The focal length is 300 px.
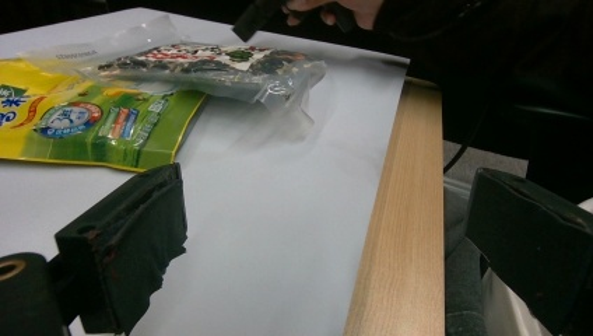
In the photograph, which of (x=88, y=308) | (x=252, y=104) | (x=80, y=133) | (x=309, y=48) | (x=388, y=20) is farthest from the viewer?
(x=309, y=48)

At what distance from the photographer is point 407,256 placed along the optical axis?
0.196 m

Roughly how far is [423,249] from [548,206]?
0.146 metres

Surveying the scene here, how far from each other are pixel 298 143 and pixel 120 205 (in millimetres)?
193

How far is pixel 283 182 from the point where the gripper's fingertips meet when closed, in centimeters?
10.1

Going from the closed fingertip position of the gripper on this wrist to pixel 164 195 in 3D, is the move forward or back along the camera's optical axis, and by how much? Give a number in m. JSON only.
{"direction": "back", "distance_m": 0.034}

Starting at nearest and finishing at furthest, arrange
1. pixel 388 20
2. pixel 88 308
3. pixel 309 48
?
pixel 88 308
pixel 388 20
pixel 309 48

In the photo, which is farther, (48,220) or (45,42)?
(45,42)

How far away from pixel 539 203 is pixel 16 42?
0.524 metres

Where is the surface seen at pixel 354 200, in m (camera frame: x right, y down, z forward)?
(0.039, 0.022, 0.206)

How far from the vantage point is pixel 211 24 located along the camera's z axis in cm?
51.3

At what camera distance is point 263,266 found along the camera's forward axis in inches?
6.26

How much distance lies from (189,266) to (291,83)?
0.171 m

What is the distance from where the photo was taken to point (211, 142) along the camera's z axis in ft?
0.794

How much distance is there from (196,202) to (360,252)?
10.4 cm

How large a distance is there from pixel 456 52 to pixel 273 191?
0.286m

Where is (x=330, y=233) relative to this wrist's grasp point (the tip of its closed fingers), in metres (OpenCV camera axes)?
(0.011, 0.031, 0.069)

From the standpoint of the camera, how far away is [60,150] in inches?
7.83

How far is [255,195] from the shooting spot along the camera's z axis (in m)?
0.200

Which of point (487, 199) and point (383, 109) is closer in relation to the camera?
point (487, 199)

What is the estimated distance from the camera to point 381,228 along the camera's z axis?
21.4cm

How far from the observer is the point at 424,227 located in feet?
0.720

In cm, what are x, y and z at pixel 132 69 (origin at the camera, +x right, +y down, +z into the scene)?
(-15.0, -9.0, 27.5)

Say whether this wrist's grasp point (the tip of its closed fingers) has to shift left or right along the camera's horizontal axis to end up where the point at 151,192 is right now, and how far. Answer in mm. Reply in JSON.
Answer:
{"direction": "left", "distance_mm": 46}

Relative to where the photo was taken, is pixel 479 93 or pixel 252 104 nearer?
pixel 252 104

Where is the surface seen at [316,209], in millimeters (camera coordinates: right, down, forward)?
(13, 26, 196)

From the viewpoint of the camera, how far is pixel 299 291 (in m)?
0.150
